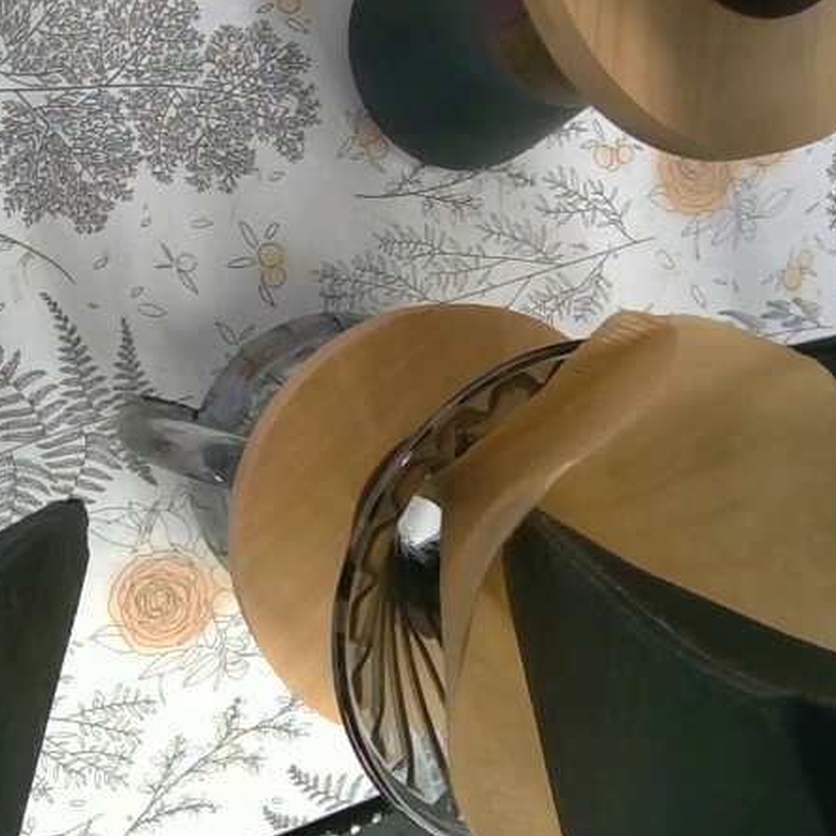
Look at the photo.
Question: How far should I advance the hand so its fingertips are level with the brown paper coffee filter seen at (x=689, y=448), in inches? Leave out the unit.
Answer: 0.4

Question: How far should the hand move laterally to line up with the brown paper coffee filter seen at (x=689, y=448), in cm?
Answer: right: 7.2

